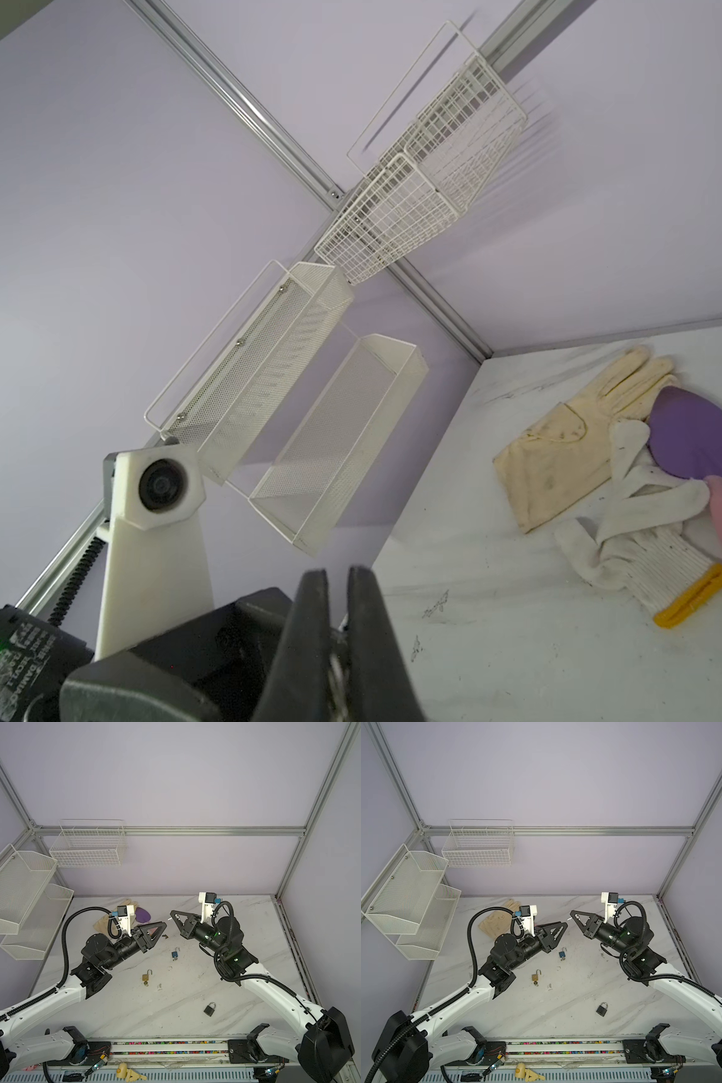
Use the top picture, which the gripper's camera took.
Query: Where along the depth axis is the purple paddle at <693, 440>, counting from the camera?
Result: approx. 44.7 cm
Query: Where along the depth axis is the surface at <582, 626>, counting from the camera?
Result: approx. 42.3 cm
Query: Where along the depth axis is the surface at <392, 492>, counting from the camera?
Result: approx. 79.3 cm
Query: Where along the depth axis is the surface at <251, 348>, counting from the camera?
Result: approx. 69.1 cm
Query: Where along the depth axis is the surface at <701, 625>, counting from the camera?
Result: approx. 35.9 cm
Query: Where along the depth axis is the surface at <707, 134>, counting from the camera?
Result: approx. 40.9 cm
